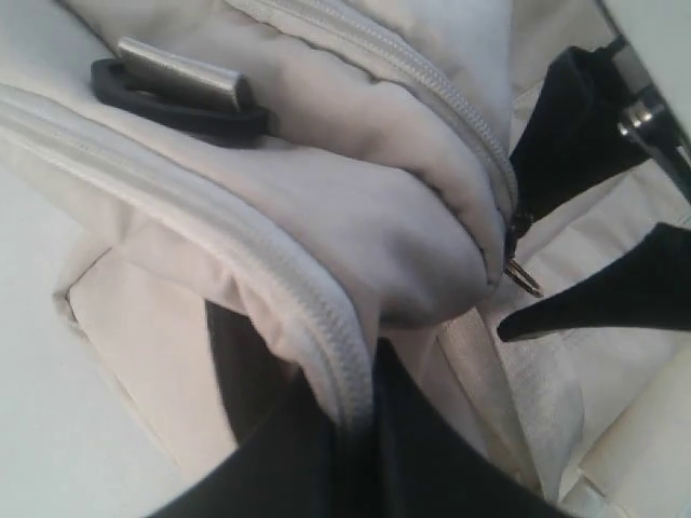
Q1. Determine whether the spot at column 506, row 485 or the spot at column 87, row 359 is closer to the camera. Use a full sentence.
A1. Between the spot at column 87, row 359 and the spot at column 506, row 485, the nearer to the camera turns out to be the spot at column 506, row 485.

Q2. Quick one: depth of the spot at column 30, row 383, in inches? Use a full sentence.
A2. From the viewpoint of this photo, the spot at column 30, row 383 is 12.3 inches away.

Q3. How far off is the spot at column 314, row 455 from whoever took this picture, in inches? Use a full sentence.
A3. From the viewpoint of this photo, the spot at column 314, row 455 is 2.8 inches away.

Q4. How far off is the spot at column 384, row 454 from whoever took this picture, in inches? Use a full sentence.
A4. The spot at column 384, row 454 sits 2.9 inches from the camera.

